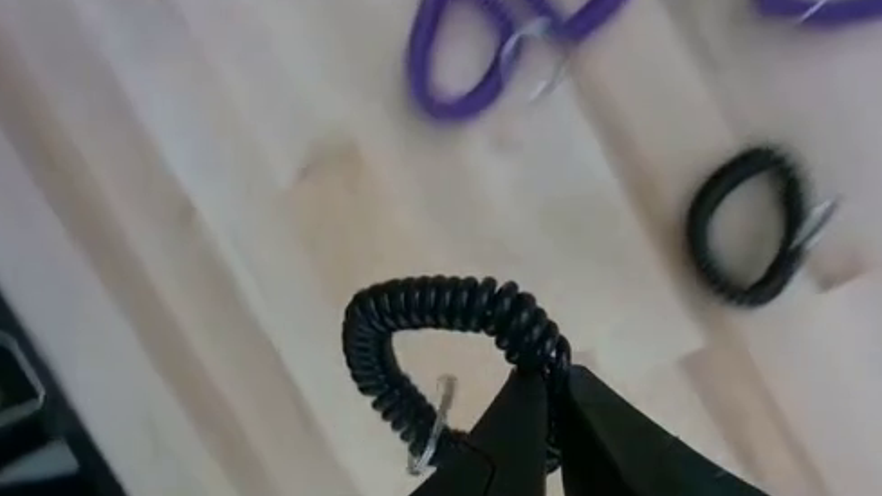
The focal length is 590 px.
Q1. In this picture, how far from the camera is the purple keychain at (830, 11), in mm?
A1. 191 millimeters

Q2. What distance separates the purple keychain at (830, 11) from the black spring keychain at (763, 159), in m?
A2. 0.050 meters

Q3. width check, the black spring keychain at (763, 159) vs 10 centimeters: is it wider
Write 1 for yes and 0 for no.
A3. 0

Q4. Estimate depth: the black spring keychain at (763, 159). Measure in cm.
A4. 20.6 centimeters

